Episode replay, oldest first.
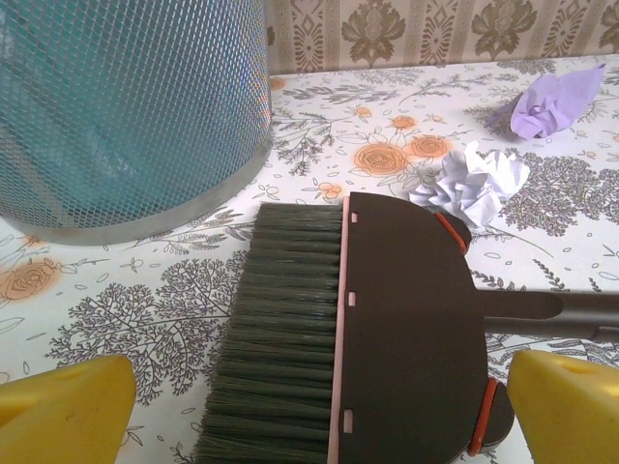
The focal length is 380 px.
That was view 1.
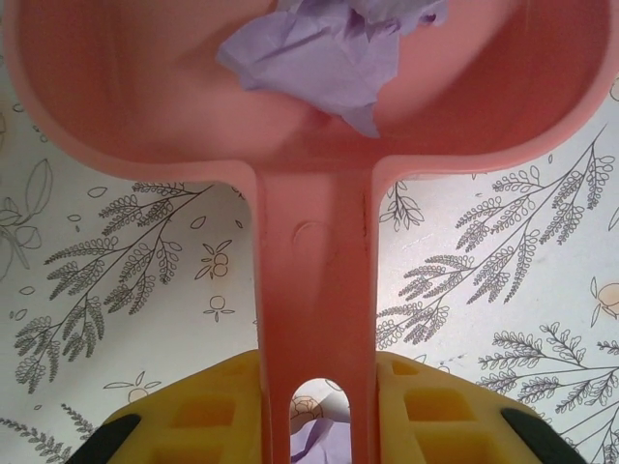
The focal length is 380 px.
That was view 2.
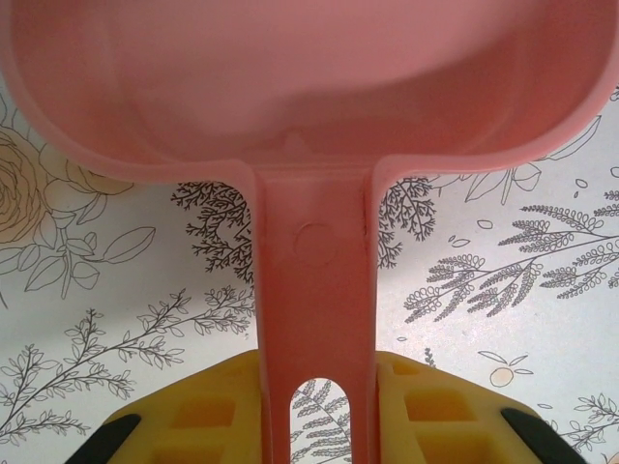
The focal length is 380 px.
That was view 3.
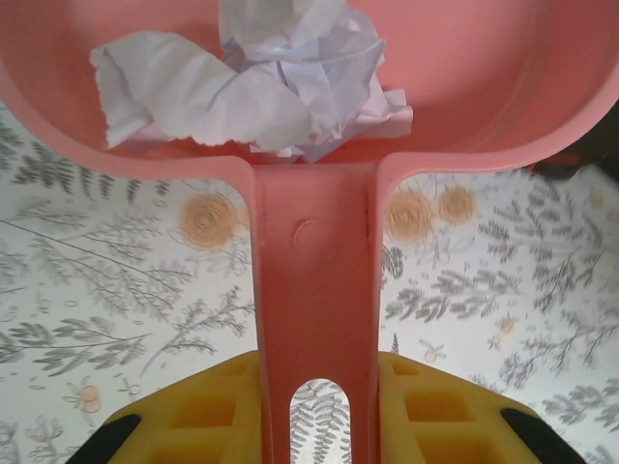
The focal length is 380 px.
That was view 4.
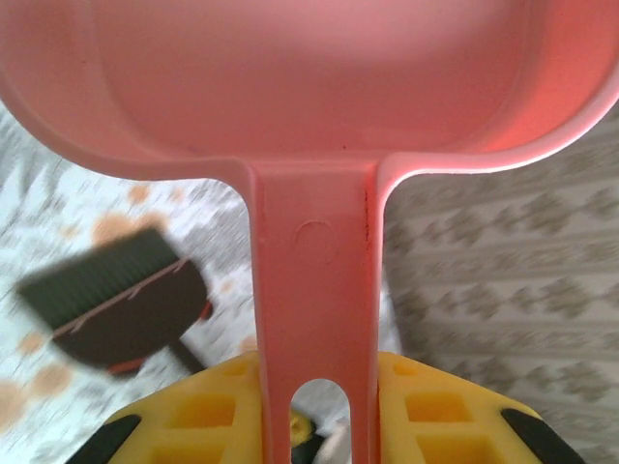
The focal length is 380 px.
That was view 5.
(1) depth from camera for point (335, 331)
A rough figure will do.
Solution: roughly 0.08 metres
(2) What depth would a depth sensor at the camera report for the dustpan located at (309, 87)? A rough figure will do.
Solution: roughly 0.11 metres
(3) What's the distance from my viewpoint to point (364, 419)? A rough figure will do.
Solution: roughly 0.08 metres
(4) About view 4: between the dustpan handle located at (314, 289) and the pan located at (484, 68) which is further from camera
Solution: the pan
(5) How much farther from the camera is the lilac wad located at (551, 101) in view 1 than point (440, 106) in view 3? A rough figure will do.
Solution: 0.16 metres
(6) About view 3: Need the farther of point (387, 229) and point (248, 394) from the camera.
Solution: point (387, 229)
